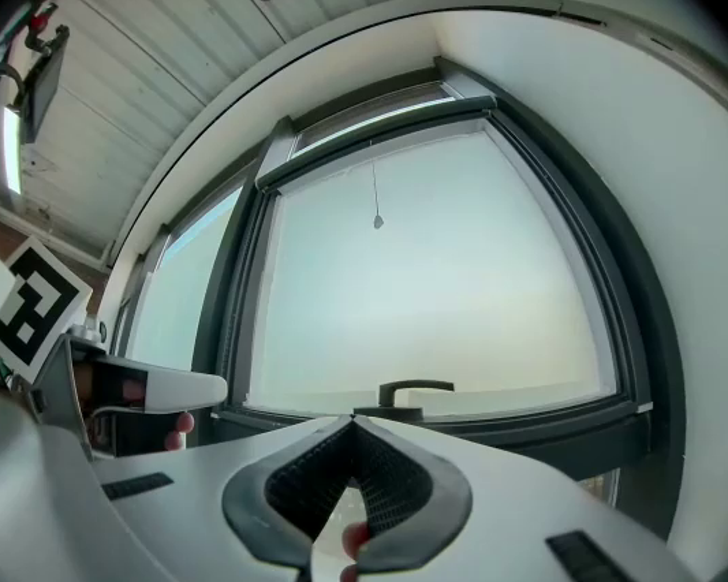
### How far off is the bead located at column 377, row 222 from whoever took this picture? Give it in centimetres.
The bead located at column 377, row 222 sits about 52.4 centimetres away.

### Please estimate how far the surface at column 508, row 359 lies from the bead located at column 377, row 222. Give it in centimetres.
Around 42.3 centimetres, point to point.

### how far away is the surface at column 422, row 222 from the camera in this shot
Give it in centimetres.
Approximately 47.4 centimetres.

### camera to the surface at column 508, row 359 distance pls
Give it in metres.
Around 0.296 metres.

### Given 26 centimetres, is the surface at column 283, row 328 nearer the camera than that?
No

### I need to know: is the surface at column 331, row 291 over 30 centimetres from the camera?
Yes

